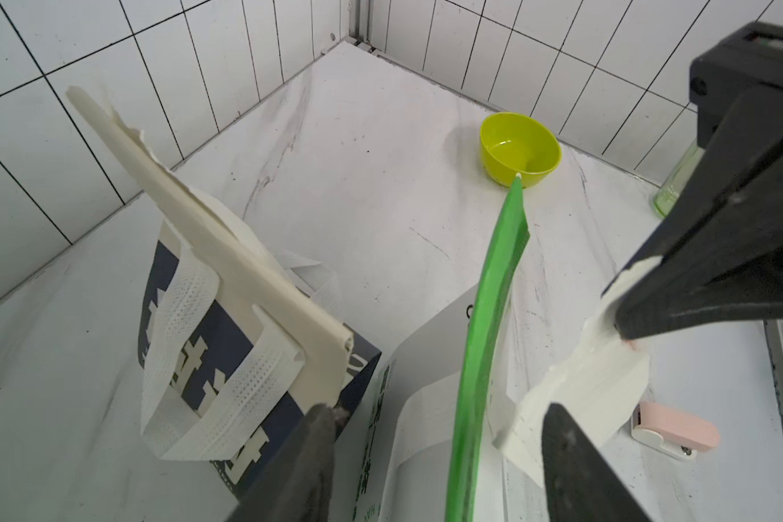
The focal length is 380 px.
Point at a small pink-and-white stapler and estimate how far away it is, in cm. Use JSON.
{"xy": [678, 434], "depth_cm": 34.2}
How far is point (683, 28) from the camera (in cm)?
51.7
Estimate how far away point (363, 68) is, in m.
0.621
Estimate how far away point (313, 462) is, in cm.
8.0
